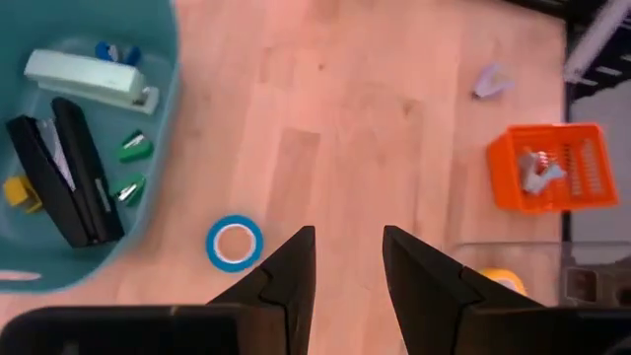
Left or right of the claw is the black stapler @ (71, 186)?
left
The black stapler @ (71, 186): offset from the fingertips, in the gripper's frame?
left: 26.0 centimeters; down: 5.9 centimeters; forward: 20.0 centimeters
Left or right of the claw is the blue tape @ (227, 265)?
left
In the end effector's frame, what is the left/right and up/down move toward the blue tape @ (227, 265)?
left: 10.8 centimeters; down: 14.7 centimeters
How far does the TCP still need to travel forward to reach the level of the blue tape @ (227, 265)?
around 19.4 centimeters
